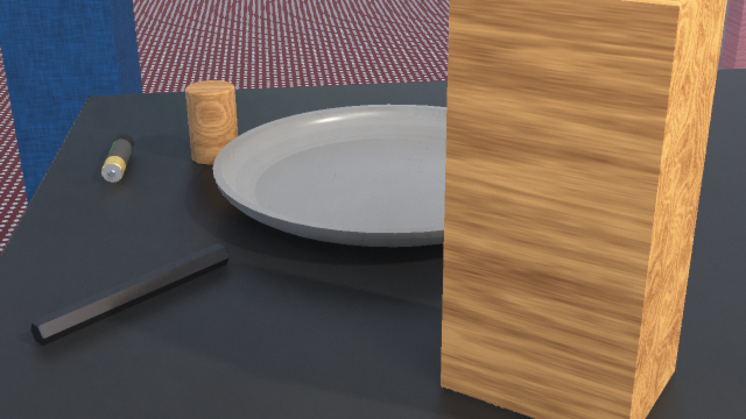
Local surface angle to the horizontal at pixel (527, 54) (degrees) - 90°
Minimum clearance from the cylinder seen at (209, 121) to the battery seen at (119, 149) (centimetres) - 3.1 centimetres
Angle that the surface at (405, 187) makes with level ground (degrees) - 0°
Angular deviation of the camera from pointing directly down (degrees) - 66°
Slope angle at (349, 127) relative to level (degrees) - 35°
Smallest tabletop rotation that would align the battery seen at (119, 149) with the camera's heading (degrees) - 6°
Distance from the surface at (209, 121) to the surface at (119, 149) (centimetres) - 4.8 centimetres
